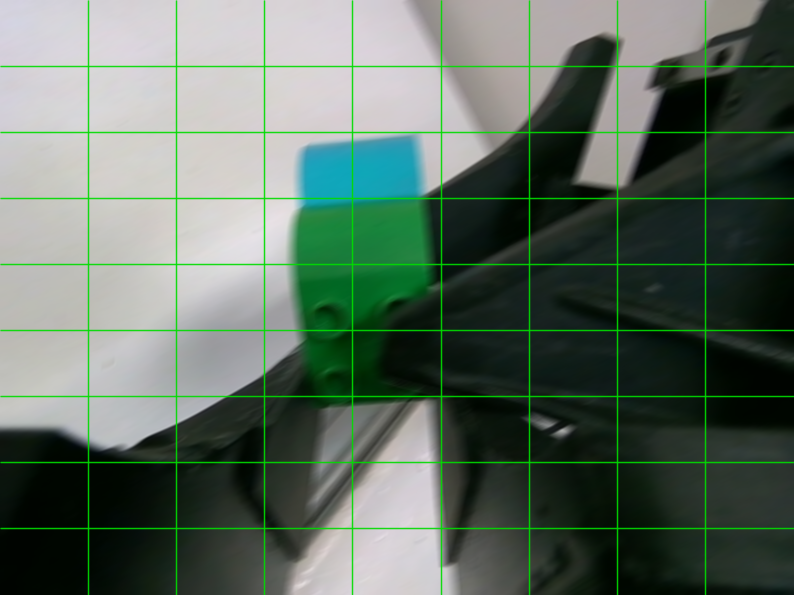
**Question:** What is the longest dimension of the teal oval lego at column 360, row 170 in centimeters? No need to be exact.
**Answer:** 3 cm.

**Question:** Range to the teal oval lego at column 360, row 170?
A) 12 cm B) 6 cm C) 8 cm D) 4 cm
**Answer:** A

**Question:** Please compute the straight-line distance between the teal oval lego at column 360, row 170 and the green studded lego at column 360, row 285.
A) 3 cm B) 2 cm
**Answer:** A

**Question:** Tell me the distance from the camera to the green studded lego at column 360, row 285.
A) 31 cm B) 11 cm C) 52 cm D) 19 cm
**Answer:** B

